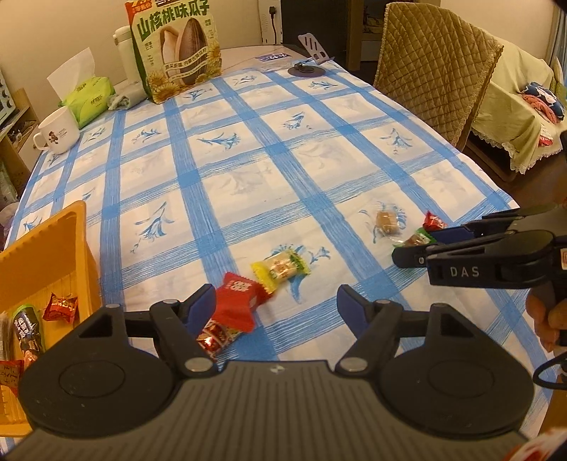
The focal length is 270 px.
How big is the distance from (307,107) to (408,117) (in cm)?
17.9

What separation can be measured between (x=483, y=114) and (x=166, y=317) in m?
2.015

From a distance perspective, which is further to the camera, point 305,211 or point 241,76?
point 241,76

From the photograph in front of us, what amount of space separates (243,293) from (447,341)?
146 mm

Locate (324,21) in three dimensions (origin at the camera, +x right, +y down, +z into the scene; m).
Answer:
(0.190, -0.793, 0.797)

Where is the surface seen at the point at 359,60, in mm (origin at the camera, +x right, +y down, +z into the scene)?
(897, -1764, 2367)

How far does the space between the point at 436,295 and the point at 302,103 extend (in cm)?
36.9

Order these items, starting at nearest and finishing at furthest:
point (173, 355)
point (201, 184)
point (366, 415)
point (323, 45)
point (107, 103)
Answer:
point (366, 415) < point (173, 355) < point (201, 184) < point (107, 103) < point (323, 45)

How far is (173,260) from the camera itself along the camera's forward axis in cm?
24.5

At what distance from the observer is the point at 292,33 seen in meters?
0.809

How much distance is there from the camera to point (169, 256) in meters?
0.248

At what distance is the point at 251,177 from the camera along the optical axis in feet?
1.026

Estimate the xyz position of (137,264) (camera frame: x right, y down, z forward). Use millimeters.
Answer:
(-143, 41, 244)

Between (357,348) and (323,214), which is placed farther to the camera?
(323,214)

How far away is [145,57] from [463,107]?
2.745ft

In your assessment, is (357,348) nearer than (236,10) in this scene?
Yes

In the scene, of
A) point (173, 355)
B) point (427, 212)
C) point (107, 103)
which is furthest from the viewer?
point (107, 103)

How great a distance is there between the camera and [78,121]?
1.512ft

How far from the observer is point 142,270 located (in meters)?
0.239

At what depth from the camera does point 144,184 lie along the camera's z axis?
1.049ft

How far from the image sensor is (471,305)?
193mm

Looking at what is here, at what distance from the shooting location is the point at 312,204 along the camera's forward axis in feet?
0.918

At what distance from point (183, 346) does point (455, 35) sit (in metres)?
0.910
